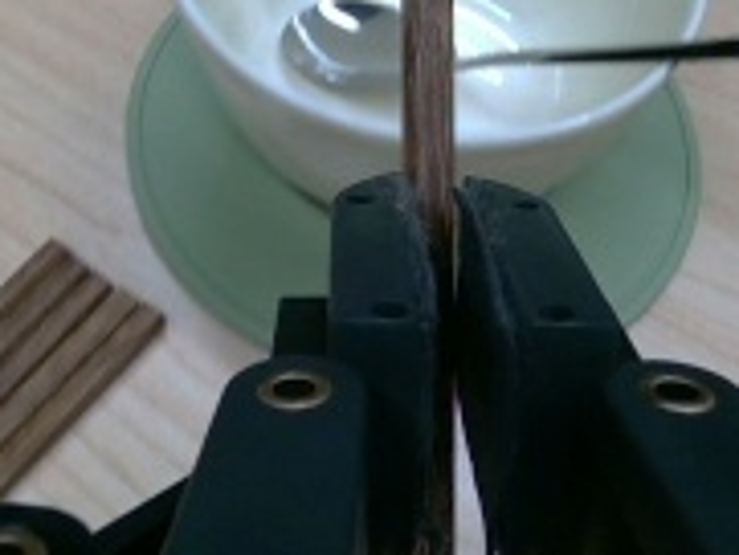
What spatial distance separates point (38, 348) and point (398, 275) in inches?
5.73

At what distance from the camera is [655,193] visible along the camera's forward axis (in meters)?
0.243

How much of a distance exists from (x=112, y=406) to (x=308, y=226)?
0.065m

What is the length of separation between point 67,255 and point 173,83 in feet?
0.203

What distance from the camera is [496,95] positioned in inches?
9.74

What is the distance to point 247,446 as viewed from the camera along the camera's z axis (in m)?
0.066

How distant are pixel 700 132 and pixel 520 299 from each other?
20.4 centimetres

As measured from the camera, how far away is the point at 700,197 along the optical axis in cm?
24.6

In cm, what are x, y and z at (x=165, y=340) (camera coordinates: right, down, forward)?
(-4.9, 1.5, 21.6)

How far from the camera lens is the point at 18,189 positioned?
0.764 ft

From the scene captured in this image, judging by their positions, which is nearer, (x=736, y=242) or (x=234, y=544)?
(x=234, y=544)

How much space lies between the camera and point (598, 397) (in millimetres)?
74

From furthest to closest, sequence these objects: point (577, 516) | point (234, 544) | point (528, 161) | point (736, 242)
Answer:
point (736, 242) → point (528, 161) → point (577, 516) → point (234, 544)

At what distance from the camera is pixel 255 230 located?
0.228 metres

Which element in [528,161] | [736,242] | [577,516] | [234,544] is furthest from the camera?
[736,242]

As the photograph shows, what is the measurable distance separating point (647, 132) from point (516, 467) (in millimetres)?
196

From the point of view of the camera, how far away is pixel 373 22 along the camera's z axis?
22.9 cm

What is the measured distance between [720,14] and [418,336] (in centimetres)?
25.2

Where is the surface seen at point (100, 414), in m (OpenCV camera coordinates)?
(-0.062, 0.031, 0.206)

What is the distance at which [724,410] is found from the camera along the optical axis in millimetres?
70

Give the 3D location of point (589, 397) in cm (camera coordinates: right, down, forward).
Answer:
(1.9, 1.0, 7.7)

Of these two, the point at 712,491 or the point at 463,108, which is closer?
the point at 712,491
